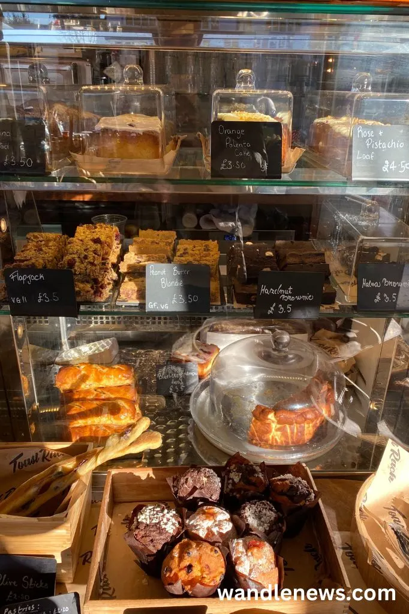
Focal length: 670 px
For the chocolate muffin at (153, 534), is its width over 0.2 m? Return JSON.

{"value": false}

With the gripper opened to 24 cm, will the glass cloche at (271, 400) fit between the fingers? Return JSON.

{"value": false}

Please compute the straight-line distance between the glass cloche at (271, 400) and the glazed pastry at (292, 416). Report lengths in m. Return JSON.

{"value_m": 0.072}

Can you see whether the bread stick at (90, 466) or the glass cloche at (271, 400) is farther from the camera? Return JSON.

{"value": "glass cloche"}

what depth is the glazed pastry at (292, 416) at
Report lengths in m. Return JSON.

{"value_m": 1.290}

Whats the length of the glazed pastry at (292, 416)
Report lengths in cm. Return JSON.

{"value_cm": 19.1}

